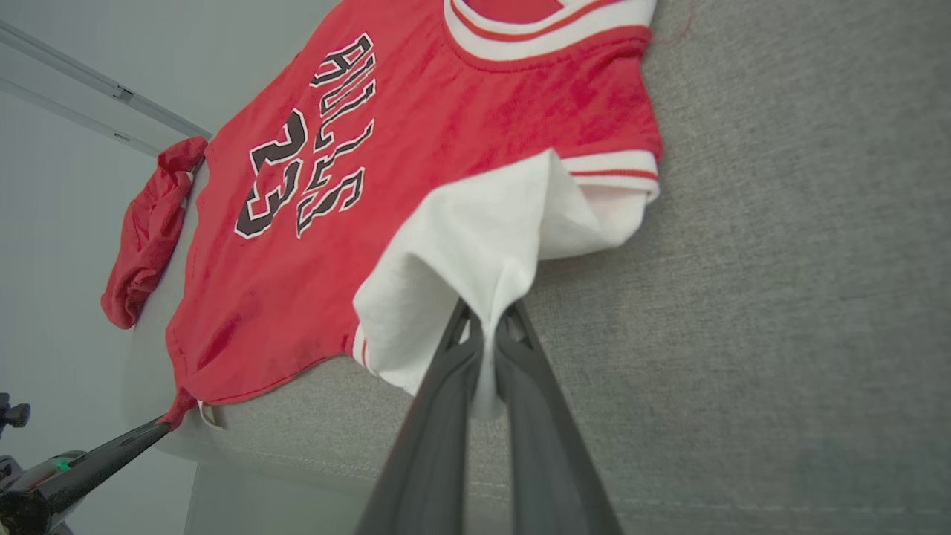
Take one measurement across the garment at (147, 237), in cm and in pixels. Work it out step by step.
Actual size ≈ 25.9 cm
Opposite edges: (120, 328), (176, 144)
Size in pixels = √((176 − 120)² + (328 − 144)²) = 192 px
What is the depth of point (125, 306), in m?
0.461
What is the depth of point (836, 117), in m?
0.093
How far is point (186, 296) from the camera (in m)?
0.330
